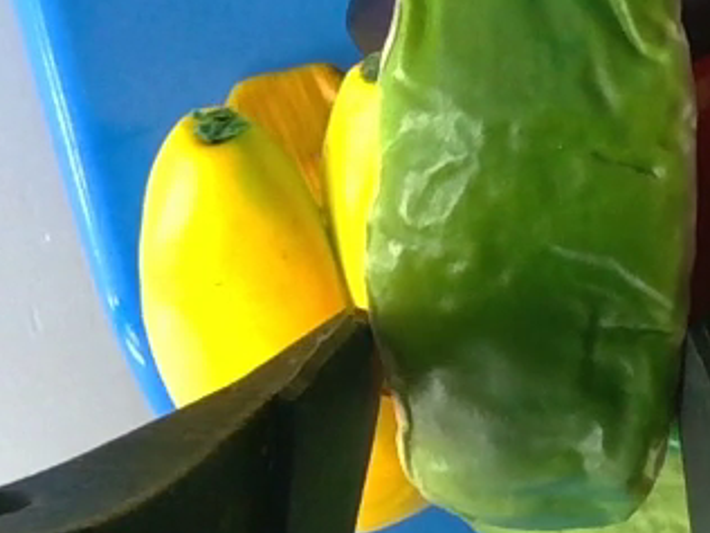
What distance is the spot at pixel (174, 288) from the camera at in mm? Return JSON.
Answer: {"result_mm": 160}
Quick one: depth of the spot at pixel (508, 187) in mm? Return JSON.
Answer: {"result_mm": 122}
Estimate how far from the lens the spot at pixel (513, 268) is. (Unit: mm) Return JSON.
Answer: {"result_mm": 125}
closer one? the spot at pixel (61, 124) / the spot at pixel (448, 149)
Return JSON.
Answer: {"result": "spot at pixel (448, 149)"}
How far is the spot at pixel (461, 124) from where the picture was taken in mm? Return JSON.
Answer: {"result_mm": 123}
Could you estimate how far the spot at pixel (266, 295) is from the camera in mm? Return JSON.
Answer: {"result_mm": 158}
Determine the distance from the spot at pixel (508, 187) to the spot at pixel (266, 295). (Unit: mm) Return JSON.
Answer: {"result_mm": 50}
